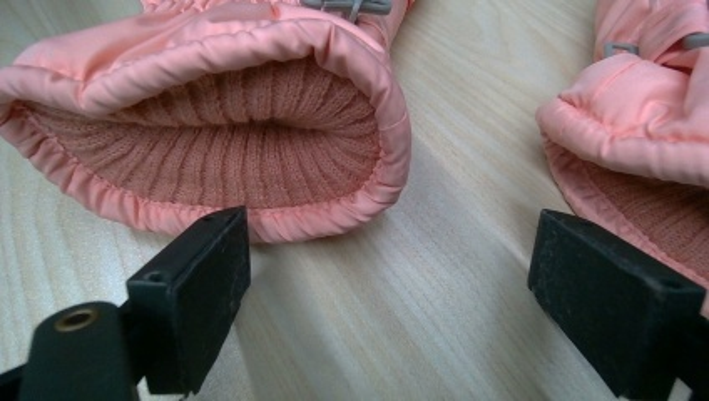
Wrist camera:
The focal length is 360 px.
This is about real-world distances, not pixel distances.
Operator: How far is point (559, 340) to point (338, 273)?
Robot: Around 61 mm.
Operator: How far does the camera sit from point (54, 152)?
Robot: Estimated at 88 mm.
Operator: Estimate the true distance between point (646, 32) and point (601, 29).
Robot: It comes to 29 mm.
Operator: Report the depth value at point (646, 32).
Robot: Around 105 mm.
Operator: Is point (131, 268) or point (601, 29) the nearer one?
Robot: Closer: point (131, 268)
